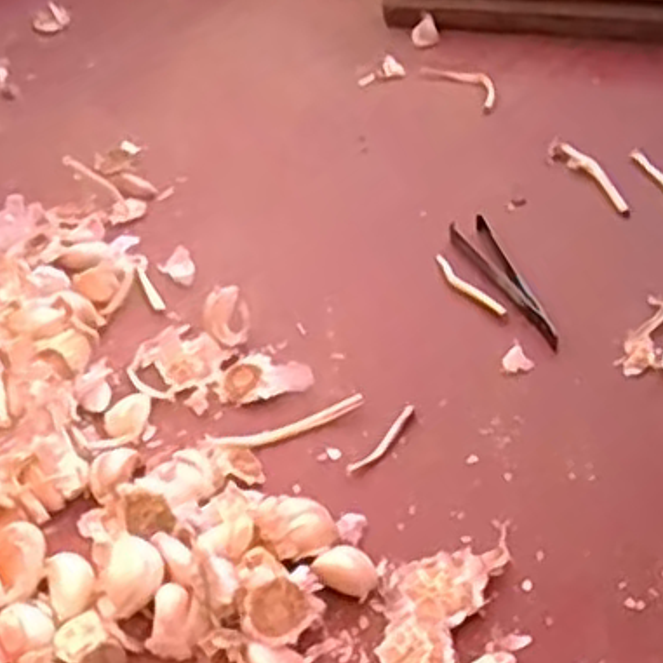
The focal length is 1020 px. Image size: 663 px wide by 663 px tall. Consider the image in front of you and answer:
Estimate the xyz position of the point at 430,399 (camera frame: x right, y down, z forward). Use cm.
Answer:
(4.9, 3.4, 50.2)

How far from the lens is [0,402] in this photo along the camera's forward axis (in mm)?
511

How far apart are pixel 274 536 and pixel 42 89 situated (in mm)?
488

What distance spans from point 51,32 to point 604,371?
1.855ft

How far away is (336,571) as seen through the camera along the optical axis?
420 millimetres

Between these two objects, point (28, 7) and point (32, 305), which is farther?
point (28, 7)

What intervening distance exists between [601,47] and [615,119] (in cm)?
10.4

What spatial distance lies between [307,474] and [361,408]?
0.146 ft

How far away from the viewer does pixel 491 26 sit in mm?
788

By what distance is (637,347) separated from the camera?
0.515 m

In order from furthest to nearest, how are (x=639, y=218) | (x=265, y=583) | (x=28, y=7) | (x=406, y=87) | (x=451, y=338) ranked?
(x=28, y=7) > (x=406, y=87) > (x=639, y=218) > (x=451, y=338) > (x=265, y=583)

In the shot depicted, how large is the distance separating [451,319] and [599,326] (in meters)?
0.079

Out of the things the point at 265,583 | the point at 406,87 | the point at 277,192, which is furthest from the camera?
the point at 406,87

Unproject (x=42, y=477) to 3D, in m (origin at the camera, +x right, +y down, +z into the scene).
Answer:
(-0.132, 0.067, 0.473)

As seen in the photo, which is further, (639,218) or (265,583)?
(639,218)

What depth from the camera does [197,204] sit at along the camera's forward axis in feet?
2.170

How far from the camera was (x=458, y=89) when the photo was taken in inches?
29.01

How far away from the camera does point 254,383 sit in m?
0.515

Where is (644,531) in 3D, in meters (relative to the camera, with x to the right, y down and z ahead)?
(0.135, 0.086, 0.432)

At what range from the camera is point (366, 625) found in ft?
1.361

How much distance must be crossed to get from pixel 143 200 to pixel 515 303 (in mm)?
255

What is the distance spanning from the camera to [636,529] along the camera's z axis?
43.3 centimetres

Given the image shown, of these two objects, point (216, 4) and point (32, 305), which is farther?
point (216, 4)
